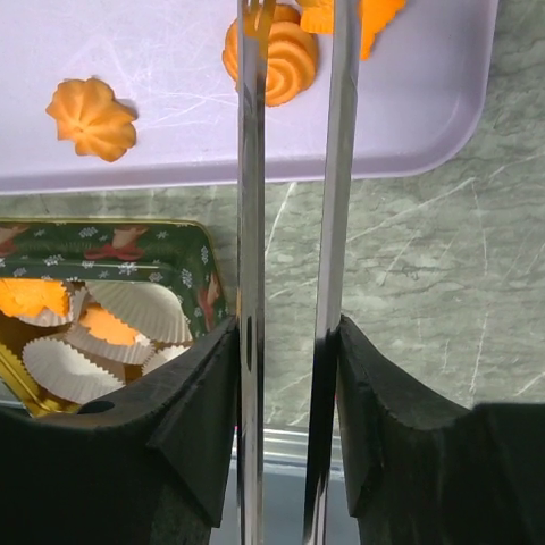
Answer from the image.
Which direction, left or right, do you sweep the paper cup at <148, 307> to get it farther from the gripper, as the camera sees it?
left
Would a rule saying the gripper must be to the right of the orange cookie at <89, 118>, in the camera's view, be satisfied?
yes
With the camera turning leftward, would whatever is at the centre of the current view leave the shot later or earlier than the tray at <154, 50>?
earlier
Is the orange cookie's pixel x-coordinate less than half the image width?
yes
